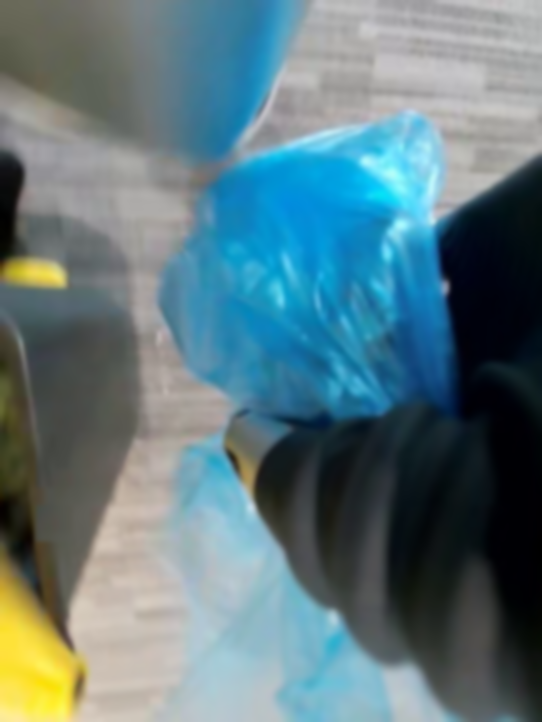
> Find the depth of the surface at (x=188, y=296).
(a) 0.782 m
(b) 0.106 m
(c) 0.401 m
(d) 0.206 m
b
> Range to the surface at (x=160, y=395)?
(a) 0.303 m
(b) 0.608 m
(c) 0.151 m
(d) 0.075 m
b
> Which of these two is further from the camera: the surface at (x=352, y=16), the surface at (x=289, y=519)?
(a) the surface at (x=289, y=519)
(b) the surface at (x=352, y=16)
b
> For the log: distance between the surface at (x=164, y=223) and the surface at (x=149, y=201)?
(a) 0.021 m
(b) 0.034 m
b
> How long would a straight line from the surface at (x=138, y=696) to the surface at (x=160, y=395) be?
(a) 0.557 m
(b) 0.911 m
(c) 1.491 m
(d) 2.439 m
b
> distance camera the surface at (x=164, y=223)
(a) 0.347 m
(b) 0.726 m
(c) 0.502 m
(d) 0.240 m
c
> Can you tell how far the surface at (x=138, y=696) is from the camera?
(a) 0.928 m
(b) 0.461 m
a
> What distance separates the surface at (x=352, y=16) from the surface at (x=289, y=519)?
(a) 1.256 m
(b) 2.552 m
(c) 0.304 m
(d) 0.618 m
d
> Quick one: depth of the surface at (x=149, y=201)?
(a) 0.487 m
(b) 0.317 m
a
